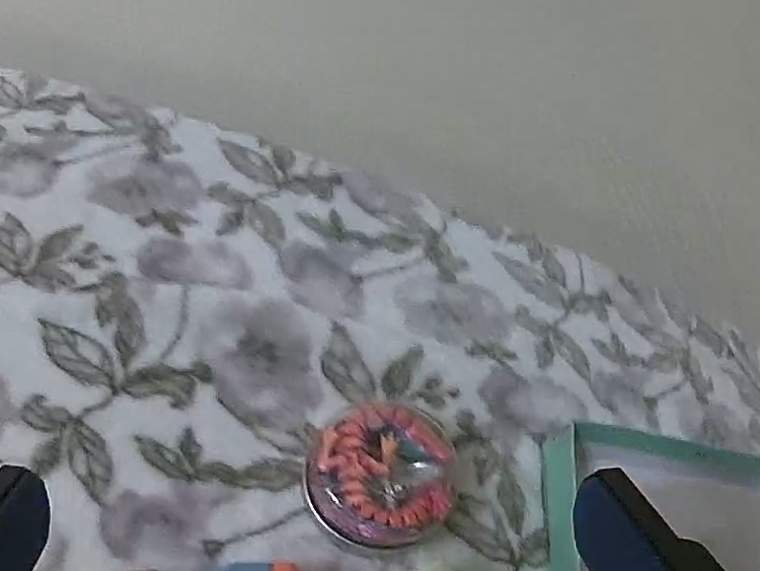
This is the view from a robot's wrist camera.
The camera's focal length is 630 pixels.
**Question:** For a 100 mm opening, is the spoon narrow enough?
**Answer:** I don't see the spoon anywhere in the frame.

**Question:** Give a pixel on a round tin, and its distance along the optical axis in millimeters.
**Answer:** (379,486), 269 mm

